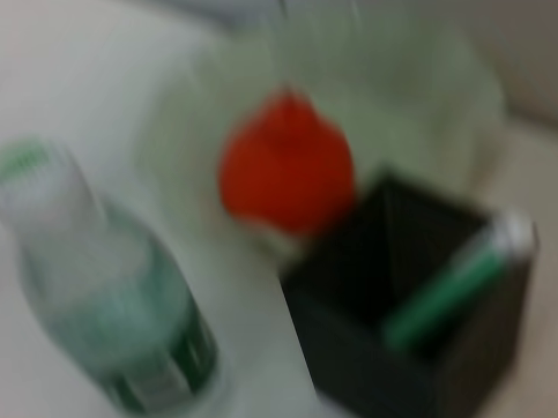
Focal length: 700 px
At which pixel can you see a pen holder, and how far away, in millimeters? If something is missing from the image, reply "n/a". (419, 337), 287 mm
Can you see a green-and-white glue stick? yes
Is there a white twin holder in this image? no
At what distance from the camera does the point at (453, 305) appear? about 274 mm
Does this frame include the orange? yes
Calculate the distance from the point at (192, 152) to the point at (185, 126). about 20 mm
Locate a fruit plate and estimate the distance from the camera (millimeters). If something is missing from the image, reply "n/a". (444, 84), 422 mm
